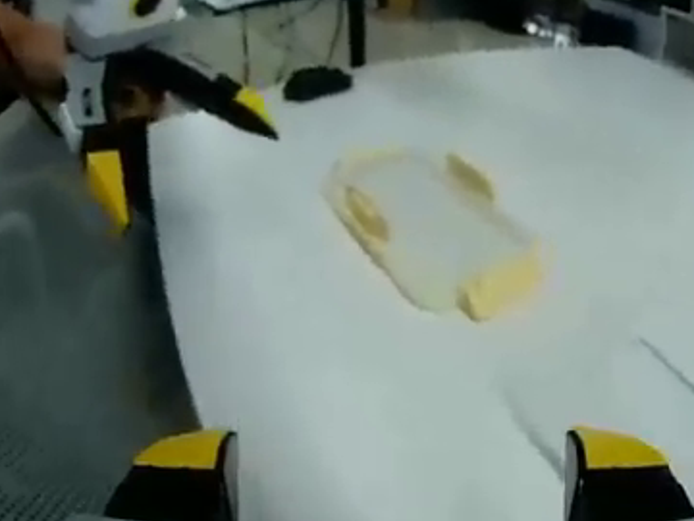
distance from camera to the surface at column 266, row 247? Approximately 11.9 inches.
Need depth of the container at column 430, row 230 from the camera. Approximately 12.0 inches.
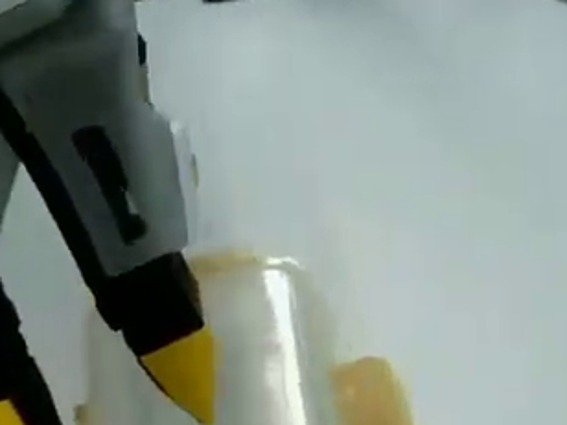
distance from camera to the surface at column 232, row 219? Approximately 10.7 inches.
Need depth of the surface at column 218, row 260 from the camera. Approximately 9.9 inches.
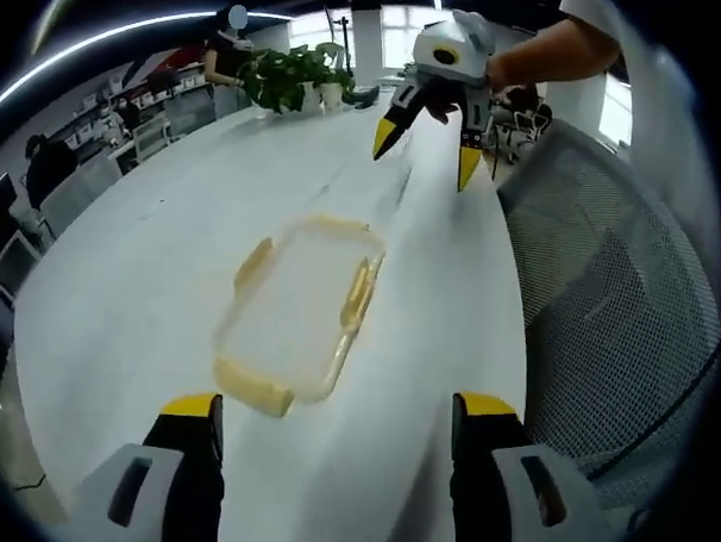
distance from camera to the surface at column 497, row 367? Approximately 6.3 inches.
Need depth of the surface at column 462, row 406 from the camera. Approximately 3.6 inches.
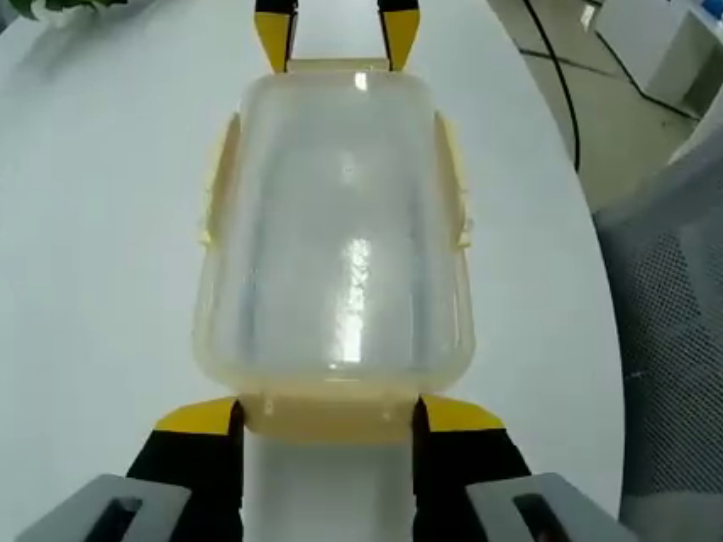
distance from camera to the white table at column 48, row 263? Approximately 8.3 inches.
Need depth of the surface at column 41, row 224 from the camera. Approximately 8.8 inches.
